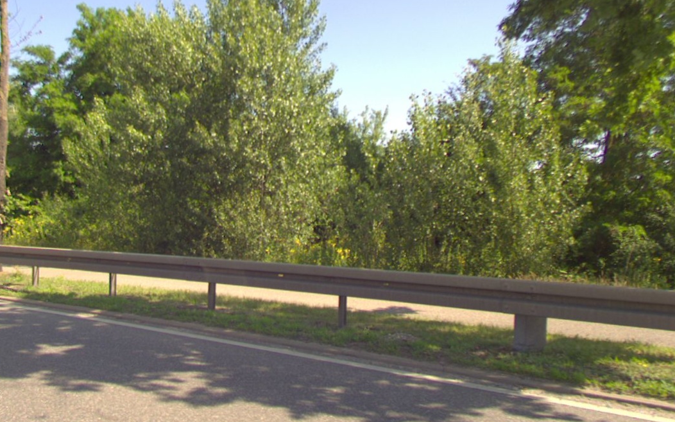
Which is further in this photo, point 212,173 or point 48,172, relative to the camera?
point 48,172

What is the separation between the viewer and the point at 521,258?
13.1 metres

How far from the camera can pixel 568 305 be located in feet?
19.0

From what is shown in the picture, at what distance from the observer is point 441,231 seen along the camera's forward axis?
13.6 meters

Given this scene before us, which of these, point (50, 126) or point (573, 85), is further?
point (50, 126)

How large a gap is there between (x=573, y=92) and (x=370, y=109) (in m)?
28.8

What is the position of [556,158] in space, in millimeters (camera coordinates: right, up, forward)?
(3818, 911, 12262)

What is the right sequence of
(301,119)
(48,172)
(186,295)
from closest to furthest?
(186,295) → (301,119) → (48,172)

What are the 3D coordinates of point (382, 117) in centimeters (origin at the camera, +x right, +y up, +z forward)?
(290, 622, 4478)

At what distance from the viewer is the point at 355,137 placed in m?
24.9

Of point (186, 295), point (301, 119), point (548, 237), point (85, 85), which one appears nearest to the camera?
point (186, 295)

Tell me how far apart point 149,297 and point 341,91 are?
27.9ft

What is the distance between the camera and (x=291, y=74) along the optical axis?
652 inches

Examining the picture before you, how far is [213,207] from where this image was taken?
586 inches

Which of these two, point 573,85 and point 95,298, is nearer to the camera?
point 95,298

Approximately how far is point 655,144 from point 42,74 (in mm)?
24476

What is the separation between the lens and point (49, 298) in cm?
903

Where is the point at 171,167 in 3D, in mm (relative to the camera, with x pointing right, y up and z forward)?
(-4034, 1035, 15149)

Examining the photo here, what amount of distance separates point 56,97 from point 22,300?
1913 centimetres

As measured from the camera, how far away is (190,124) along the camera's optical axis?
53.6 feet

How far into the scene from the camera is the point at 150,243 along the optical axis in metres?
15.3

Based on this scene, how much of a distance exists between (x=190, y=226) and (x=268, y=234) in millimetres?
2888

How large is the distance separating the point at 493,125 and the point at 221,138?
19.2 ft
